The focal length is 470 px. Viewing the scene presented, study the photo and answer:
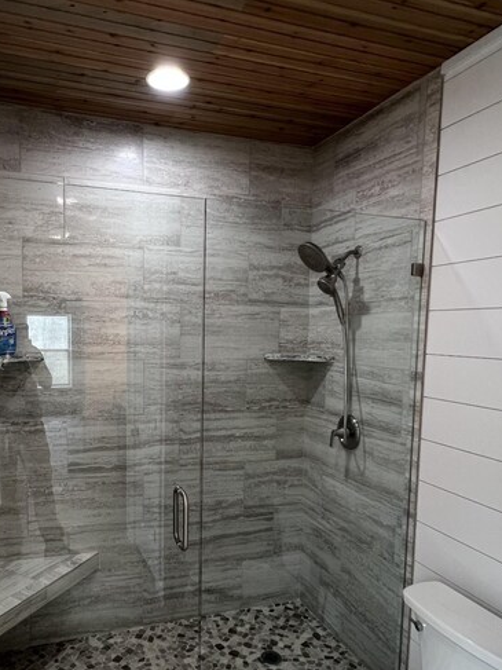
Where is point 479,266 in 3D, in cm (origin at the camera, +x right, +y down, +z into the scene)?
(82, -24, 189)

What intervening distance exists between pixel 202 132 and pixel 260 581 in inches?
94.8

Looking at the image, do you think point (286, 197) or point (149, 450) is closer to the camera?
point (149, 450)

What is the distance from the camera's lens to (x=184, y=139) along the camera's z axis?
8.33 feet

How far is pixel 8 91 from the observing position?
6.82 ft

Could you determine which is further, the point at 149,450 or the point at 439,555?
the point at 149,450

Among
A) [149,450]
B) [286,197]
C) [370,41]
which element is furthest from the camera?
[286,197]

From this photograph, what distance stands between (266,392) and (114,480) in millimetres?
906

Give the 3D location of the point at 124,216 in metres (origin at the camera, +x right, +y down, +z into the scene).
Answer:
(-0.59, -0.53, 2.19)

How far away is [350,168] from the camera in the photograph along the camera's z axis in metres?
2.60

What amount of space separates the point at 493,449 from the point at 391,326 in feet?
2.30

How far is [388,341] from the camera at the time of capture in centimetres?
226

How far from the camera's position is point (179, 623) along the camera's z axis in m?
2.30

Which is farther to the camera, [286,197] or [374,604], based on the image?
[286,197]

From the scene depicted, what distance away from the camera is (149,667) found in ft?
6.75

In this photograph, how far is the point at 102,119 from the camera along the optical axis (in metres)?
2.35

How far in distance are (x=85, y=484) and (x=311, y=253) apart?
1.64m

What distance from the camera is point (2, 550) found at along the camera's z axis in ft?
6.58

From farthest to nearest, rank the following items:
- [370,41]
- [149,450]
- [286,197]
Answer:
[286,197], [149,450], [370,41]

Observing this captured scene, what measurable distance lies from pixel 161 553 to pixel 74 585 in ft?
1.49

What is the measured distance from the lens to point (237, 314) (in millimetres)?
2441

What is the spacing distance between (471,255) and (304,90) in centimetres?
102

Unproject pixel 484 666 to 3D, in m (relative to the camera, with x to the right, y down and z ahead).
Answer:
(0.70, 1.01, 1.45)
